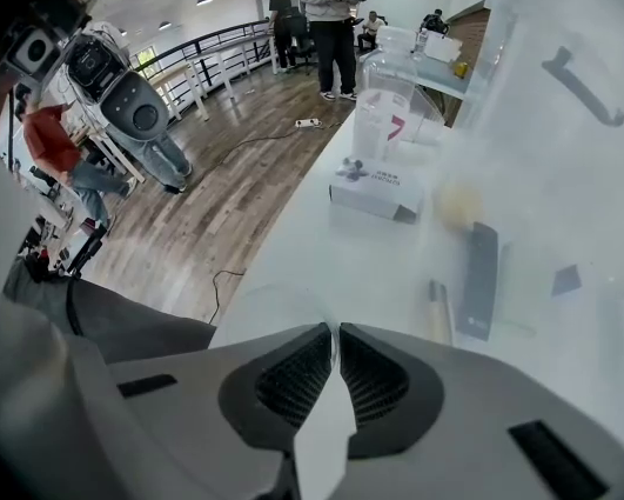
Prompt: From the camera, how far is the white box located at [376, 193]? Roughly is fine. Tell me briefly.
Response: From the viewpoint of this photo, the white box located at [376, 193] is 20 centimeters away.

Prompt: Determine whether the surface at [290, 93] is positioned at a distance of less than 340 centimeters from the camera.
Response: yes

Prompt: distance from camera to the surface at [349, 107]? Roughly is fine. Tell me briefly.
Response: The surface at [349, 107] is at a depth of 168 centimeters.

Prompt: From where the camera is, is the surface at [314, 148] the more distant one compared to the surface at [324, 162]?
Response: yes

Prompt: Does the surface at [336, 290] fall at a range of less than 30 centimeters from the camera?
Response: yes

